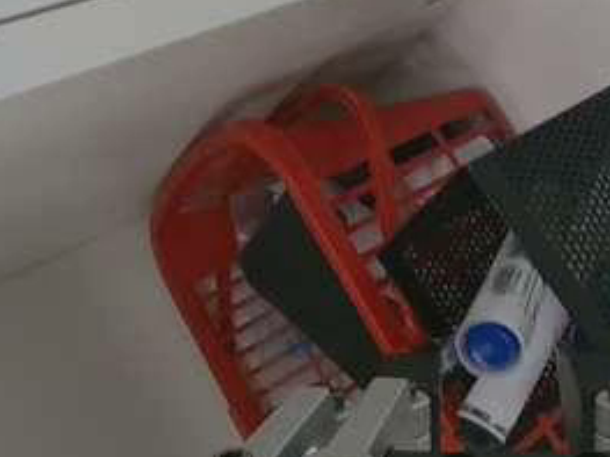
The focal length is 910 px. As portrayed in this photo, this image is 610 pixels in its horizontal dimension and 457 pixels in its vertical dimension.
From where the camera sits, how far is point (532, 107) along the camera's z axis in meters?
0.370

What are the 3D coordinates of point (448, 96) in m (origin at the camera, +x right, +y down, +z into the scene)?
(0.061, -0.056, 0.378)

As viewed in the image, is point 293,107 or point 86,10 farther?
point 293,107

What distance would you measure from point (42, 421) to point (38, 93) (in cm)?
24.4

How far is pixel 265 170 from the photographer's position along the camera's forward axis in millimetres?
444

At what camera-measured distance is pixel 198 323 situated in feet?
1.530

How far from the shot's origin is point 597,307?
245 millimetres

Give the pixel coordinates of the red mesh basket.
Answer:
(284, 228)

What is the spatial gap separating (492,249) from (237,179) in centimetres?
18.1

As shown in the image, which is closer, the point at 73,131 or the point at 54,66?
the point at 54,66

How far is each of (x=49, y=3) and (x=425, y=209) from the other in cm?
12.6

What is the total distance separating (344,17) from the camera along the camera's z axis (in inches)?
12.22

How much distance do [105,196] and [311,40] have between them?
4.83 inches

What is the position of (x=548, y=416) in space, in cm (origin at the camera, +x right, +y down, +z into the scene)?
(9.0, 7.0, 33.0)

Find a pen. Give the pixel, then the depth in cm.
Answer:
(499, 349), 25.9 cm

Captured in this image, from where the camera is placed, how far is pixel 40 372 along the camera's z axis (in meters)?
0.450

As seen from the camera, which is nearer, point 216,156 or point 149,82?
point 149,82

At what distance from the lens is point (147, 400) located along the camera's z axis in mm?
463

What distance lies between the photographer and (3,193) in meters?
0.312
